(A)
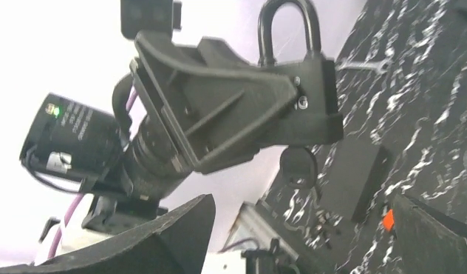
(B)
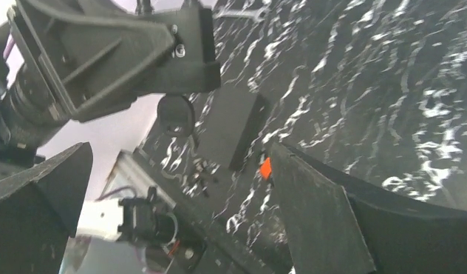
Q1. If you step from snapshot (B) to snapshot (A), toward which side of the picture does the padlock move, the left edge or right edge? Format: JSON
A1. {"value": "right edge"}

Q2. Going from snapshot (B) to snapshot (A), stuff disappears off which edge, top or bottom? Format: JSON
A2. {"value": "bottom"}

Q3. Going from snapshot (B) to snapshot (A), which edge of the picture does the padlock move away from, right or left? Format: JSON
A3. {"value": "left"}

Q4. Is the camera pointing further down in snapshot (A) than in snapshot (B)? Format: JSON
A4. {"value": "no"}

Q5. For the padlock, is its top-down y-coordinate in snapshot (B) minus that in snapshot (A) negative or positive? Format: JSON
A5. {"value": "negative"}

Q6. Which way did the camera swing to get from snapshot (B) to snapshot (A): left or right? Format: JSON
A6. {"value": "left"}

